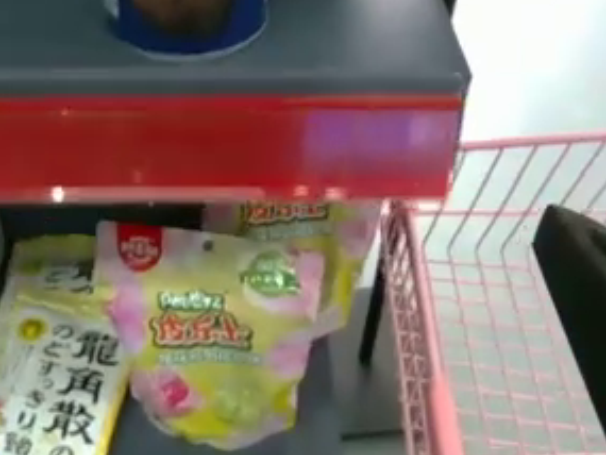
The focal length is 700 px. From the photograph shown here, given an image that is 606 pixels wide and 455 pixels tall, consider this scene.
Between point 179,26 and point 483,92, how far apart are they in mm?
1829

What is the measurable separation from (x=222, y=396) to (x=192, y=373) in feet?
0.10

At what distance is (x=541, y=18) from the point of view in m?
2.25

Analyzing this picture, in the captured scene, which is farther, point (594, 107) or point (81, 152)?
point (594, 107)

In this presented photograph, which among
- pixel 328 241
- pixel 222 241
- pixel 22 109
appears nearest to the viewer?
pixel 22 109

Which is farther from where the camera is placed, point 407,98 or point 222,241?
point 222,241

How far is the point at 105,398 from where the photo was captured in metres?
0.59

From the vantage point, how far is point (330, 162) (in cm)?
26.6

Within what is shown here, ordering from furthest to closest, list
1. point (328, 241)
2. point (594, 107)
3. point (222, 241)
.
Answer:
point (594, 107)
point (328, 241)
point (222, 241)

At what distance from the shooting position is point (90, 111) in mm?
251

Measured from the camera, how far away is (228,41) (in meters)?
0.26

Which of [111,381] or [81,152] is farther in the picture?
[111,381]

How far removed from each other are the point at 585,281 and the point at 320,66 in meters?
0.16

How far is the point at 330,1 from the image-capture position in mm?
293

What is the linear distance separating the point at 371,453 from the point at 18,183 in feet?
3.22

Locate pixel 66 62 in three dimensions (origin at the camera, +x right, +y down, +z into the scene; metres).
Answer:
(-0.089, -0.062, 0.256)

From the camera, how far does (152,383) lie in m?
0.55

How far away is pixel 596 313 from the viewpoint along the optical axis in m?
0.11

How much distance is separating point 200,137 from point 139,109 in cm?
2.5

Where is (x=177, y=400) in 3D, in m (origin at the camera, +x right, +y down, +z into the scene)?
(-0.103, 0.142, 0.558)

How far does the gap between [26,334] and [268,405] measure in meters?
0.24

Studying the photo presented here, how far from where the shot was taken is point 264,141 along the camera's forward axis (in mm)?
260

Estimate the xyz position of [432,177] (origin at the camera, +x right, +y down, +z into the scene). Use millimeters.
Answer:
(48, -18, 273)
